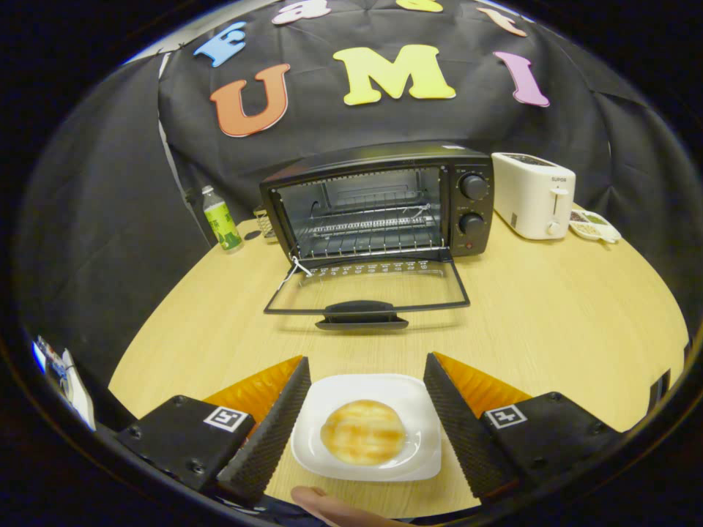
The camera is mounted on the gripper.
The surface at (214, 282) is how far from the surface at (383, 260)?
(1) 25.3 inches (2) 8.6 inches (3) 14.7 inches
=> 3
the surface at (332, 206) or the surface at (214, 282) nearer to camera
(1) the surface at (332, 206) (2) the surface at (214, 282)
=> 2
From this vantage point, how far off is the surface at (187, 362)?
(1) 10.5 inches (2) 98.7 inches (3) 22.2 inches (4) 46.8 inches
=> 1
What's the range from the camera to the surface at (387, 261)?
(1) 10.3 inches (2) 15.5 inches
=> 2
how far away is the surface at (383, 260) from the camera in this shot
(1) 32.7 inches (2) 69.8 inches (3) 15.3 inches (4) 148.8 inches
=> 3
